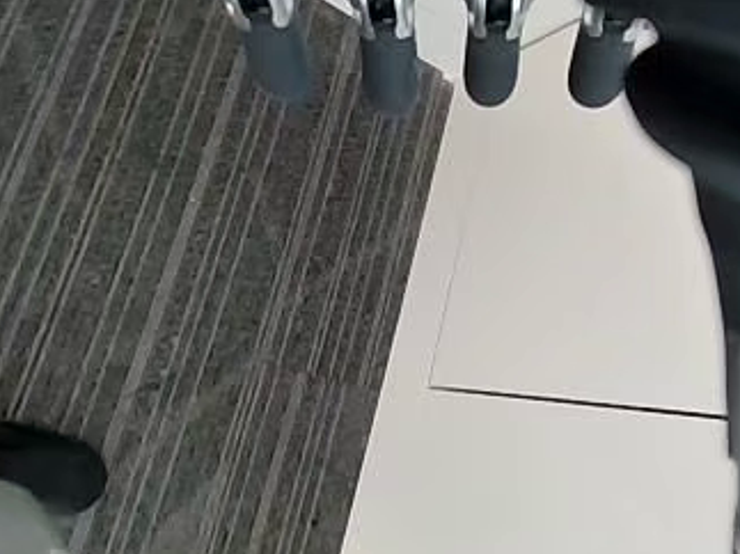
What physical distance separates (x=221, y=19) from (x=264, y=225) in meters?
0.223

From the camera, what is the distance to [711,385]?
1.534 ft

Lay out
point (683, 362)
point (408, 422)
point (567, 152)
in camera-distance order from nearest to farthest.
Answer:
1. point (683, 362)
2. point (567, 152)
3. point (408, 422)

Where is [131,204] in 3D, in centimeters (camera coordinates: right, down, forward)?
(-22.6, -7.2, 72.4)

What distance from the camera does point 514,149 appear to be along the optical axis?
76.8 cm

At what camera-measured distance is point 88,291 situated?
2.306ft

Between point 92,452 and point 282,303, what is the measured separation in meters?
0.221

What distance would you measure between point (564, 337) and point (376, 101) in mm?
481

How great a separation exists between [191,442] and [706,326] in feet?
1.645

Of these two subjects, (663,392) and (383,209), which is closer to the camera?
(663,392)

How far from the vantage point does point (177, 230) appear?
74.3cm

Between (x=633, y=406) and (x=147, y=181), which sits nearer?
(x=633, y=406)

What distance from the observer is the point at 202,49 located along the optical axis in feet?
2.500

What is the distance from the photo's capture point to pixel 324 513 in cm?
79.7

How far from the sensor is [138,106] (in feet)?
2.393

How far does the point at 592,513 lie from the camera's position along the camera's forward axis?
20.84 inches

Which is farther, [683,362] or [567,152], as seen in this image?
[567,152]

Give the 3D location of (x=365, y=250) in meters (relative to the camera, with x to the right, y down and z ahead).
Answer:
(-0.006, -0.032, 0.840)

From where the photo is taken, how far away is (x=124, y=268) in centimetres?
71.8

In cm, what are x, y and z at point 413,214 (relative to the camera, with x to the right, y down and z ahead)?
(5.3, -7.9, 87.4)

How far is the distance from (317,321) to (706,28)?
76.5cm

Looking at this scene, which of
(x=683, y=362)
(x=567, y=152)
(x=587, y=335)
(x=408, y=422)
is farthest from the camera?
(x=408, y=422)

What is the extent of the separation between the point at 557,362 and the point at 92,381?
0.423 meters
